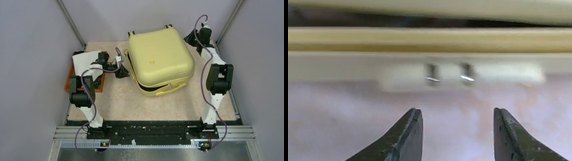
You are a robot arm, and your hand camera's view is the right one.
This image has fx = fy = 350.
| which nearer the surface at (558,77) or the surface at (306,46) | the surface at (306,46) |
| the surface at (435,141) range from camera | 0.240 m |
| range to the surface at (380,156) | 0.097 m |
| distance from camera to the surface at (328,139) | 0.235 m |
